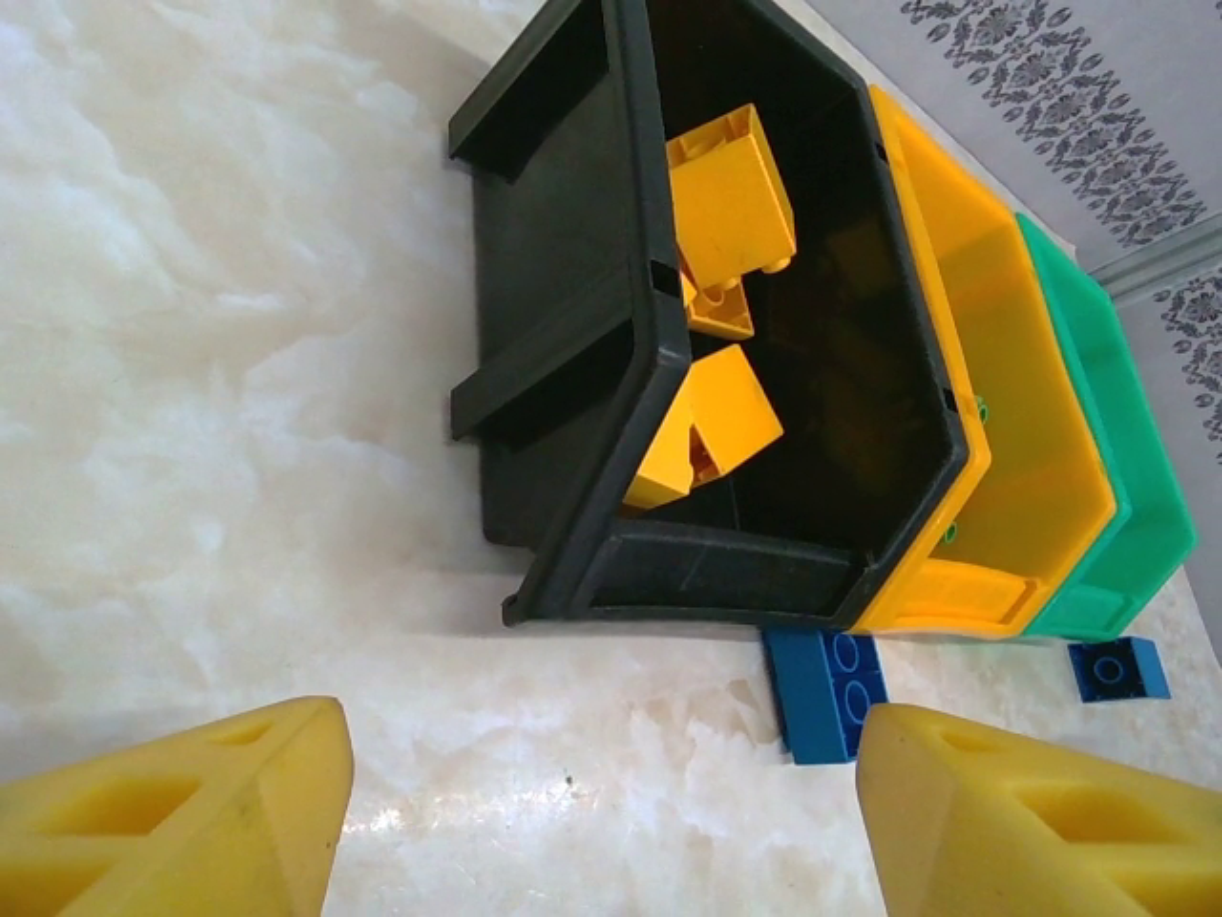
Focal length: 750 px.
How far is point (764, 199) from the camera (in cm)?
22.2
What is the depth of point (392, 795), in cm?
15.6
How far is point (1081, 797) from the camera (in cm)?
7.1
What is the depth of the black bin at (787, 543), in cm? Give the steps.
Actual span ≈ 12.9 cm
Edges: (480, 314), (927, 314)
Span in pixels = 927 - 480 = 447 px
Distance = focal length · actual span / span in pixels = 750 · 12.9 / 447 = 21.6 cm
